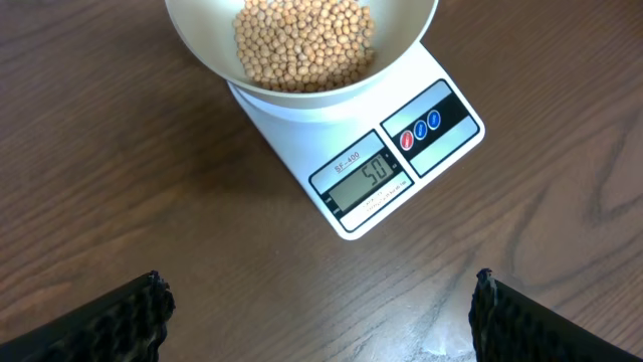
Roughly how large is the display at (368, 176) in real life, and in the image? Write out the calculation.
Actual size: about 5.2 cm
Edges: (334, 202), (387, 163)
Size in pixels = sqrt((387 - 334)^2 + (202 - 163)^2) = 66 px
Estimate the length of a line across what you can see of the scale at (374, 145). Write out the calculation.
Actual size: about 15.1 cm
Edges: (287, 166), (432, 56)
Size in pixels = sqrt((432 - 287)^2 + (166 - 56)^2) = 182 px
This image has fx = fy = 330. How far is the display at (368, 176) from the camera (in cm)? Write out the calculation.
Depth = focal length * actual size / size in pixels = 330 * 5.2 / 66 = 26.0 cm
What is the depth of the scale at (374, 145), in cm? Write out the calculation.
Depth = focal length * actual size / size in pixels = 330 * 15.1 / 182 = 27.4 cm
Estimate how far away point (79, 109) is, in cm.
28.0
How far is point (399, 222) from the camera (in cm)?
27.0
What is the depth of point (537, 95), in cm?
29.0
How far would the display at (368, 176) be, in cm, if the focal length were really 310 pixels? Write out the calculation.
Depth = focal length * actual size / size in pixels = 310 * 5.2 / 66 = 24.4 cm
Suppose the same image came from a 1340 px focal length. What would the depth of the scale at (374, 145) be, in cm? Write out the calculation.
Depth = focal length * actual size / size in pixels = 1340 * 15.1 / 182 = 111.2 cm
